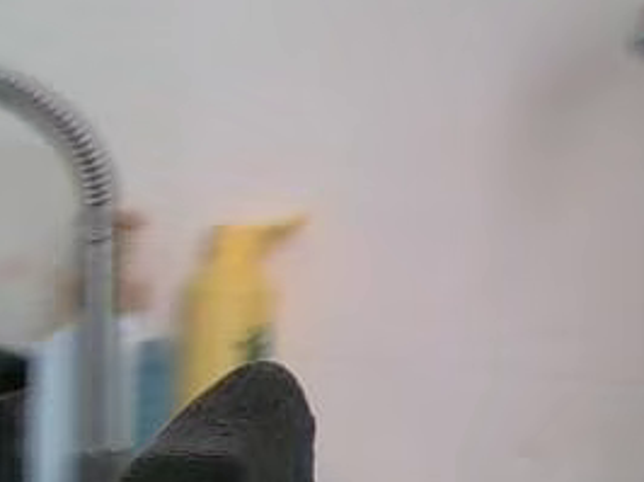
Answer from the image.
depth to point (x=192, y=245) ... 60.7 cm
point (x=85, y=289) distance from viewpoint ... 49.8 cm
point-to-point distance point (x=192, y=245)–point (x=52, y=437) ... 13.7 cm
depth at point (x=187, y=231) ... 60.9 cm
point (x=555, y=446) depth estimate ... 57.4 cm
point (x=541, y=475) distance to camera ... 57.4 cm
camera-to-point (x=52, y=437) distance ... 55.3 cm
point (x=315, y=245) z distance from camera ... 59.9 cm
